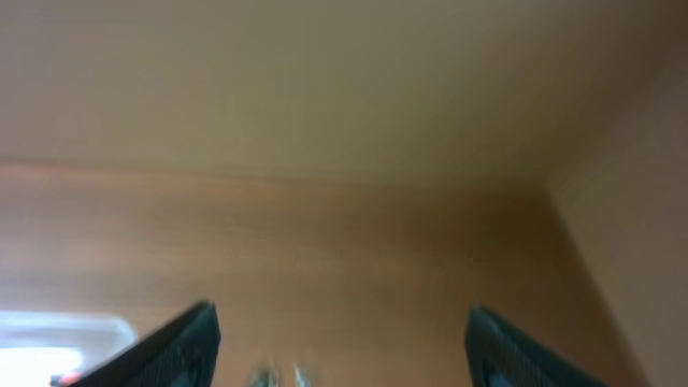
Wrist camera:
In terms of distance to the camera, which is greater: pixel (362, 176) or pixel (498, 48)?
pixel (362, 176)
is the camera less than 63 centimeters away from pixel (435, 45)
Yes
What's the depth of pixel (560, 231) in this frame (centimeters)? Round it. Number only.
64
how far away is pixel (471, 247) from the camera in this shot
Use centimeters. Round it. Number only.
59
